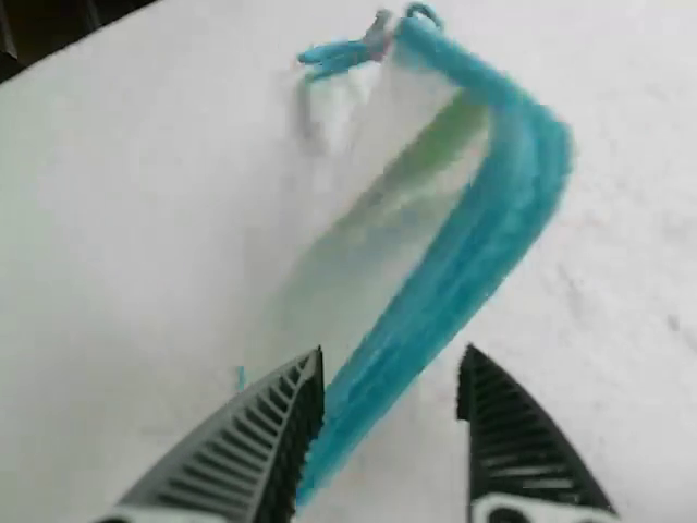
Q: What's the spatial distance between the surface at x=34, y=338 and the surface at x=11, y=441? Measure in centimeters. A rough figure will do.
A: ~7 centimeters
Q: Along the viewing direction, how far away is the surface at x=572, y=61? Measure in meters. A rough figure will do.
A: ~0.30 meters
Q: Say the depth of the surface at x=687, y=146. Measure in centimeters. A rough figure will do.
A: ~28 centimeters
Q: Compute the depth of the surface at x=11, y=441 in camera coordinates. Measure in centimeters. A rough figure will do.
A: ~34 centimeters
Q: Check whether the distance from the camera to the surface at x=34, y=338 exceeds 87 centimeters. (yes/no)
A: no
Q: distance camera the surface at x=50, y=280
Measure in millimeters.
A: ~351 millimeters
